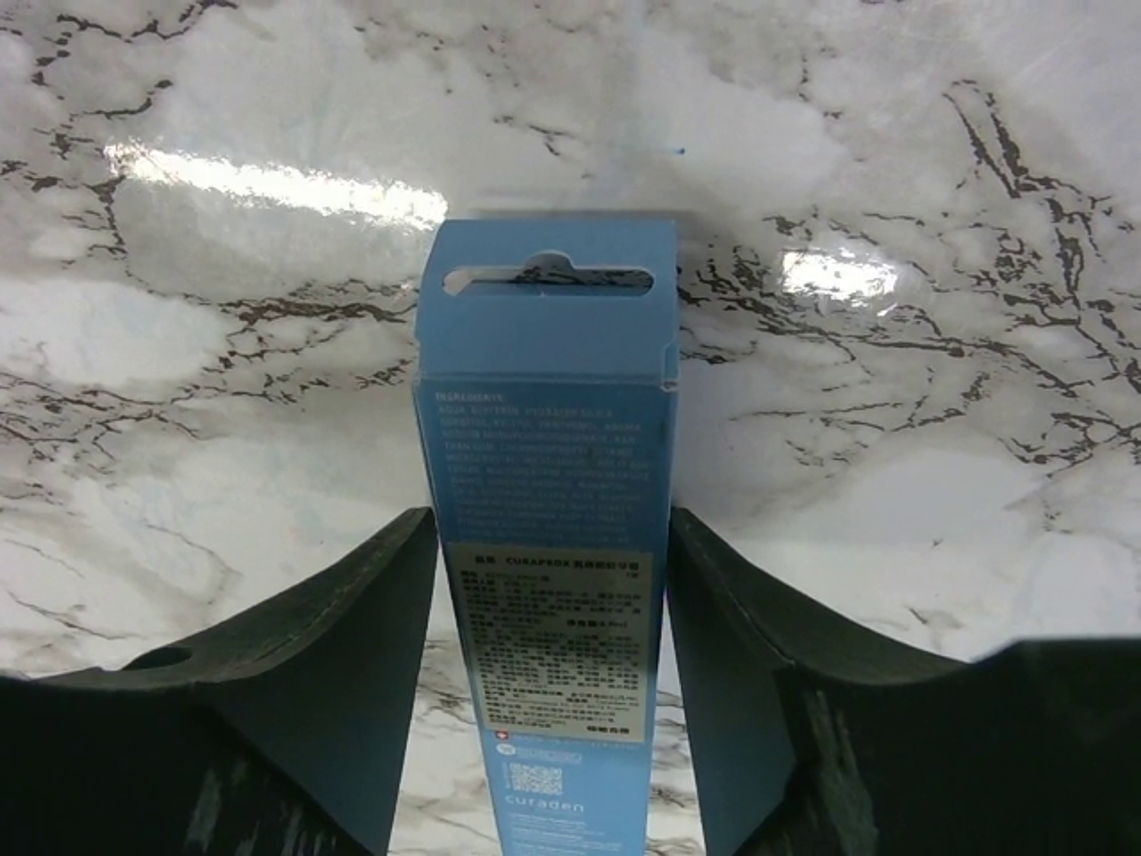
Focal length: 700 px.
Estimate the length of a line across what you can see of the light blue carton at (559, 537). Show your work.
Real size ≈ 3.7 cm
Edge pixels: (441, 537), (665, 537)
Size in the image = 665 - 441 = 224 px
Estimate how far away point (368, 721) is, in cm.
10.0
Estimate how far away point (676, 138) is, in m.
0.106
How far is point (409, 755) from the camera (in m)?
0.218
